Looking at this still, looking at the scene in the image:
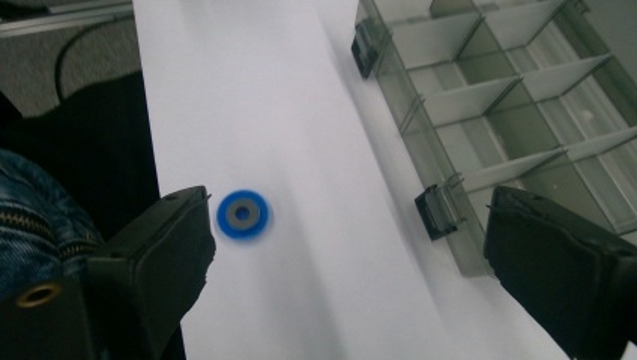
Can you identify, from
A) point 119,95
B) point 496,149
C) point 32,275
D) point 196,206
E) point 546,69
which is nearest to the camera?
point 196,206

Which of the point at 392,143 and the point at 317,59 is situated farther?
the point at 317,59

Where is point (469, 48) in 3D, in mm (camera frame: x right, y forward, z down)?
(103, 221, -89)

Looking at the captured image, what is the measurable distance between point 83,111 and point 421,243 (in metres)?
0.337

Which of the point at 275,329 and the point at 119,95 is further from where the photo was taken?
the point at 119,95

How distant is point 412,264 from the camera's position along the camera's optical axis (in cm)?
18.6

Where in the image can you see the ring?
[244,215]

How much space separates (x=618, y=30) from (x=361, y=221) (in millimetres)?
256

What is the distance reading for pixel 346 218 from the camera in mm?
194

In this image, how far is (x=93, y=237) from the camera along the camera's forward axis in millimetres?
236

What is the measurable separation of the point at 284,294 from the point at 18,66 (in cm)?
125.8

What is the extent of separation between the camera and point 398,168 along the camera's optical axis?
0.207 m

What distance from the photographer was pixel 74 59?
1.003 metres

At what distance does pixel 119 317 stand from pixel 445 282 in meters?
0.168

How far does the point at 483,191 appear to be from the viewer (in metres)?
0.203

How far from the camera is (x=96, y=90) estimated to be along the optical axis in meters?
0.340

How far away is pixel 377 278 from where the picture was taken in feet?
0.598

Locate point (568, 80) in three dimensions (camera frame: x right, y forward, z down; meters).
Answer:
(0.163, 0.210, -0.065)
